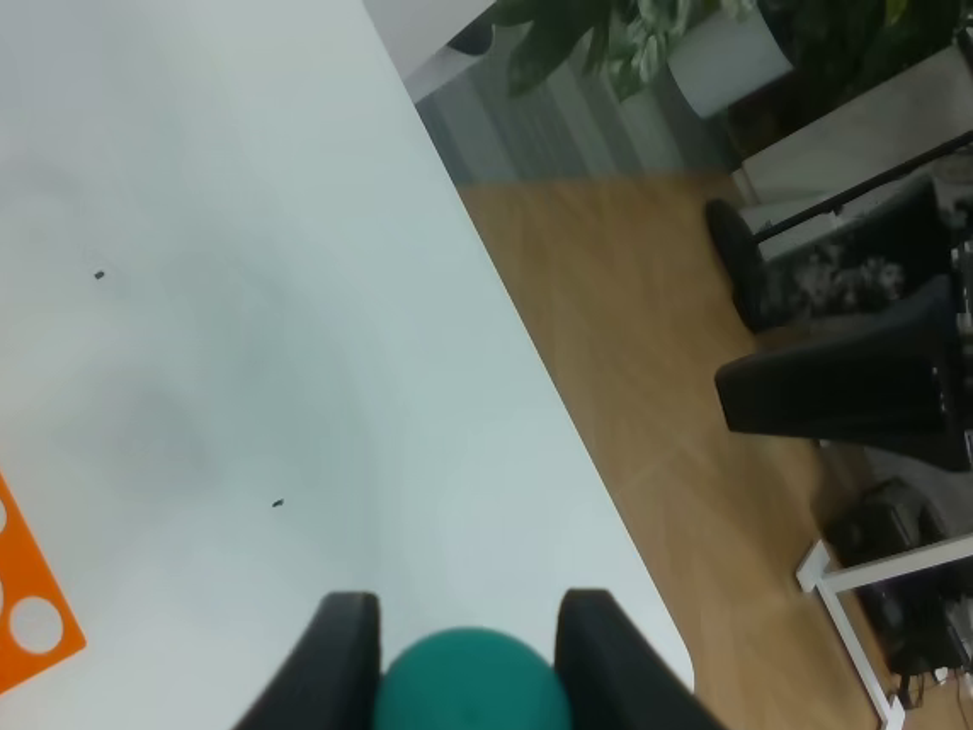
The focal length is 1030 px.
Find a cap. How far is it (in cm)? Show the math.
Pixel: (472, 729)
Edge pixels: (375, 722), (570, 722)
Apparent size = 570 - 375 = 195 px
Physical size ≈ 1.9 cm
Depth = focal length * physical size / apparent size = 1030 * 1.9 / 195 = 10.0 cm
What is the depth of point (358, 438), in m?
0.535
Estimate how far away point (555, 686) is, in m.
0.105
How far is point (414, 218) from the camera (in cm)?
67.1
